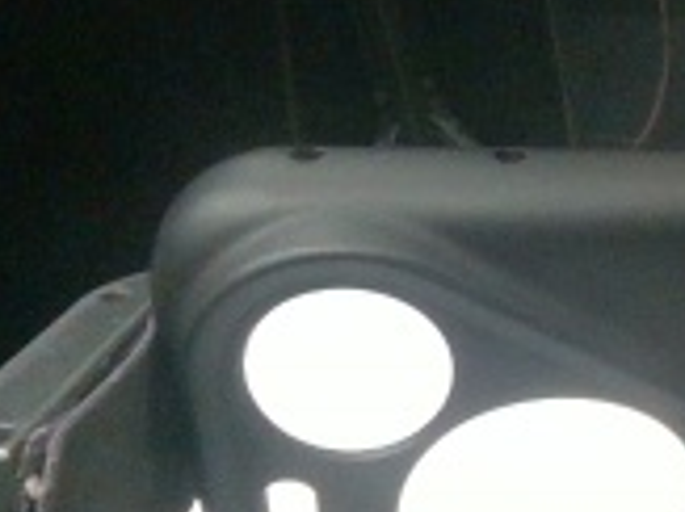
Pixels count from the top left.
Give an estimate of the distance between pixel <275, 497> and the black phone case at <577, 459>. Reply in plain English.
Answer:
The segment joining pixel <275, 497> and the black phone case at <577, 459> has a length of 1 in.
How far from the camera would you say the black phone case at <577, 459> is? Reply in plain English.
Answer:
The camera is separated from the black phone case at <577, 459> by 3 in.
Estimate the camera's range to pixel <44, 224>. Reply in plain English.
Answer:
From the lens, pixel <44, 224> is about 51 in away.
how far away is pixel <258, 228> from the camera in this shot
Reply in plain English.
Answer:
The camera is separated from pixel <258, 228> by 3 in.
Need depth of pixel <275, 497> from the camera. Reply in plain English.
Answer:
Relative to the camera, pixel <275, 497> sits at a depth of 3 in.
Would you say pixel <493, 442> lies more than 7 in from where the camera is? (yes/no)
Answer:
No
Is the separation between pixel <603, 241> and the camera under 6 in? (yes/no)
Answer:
Yes
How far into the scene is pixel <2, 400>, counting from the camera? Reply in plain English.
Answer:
Relative to the camera, pixel <2, 400> sits at a depth of 3 in.
